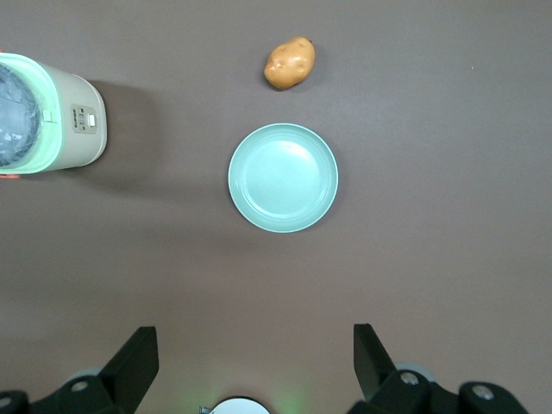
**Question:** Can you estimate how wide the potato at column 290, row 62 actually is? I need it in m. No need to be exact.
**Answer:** ~0.06 meters

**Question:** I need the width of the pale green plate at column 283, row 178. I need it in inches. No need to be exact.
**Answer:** ~8 inches

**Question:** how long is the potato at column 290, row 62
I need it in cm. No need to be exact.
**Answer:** ~9 centimeters

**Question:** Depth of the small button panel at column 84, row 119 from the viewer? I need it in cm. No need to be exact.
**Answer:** ~52 centimeters

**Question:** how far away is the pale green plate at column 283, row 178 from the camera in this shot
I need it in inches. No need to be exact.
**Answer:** ~24 inches

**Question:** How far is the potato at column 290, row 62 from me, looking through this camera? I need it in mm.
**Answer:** ~534 millimeters

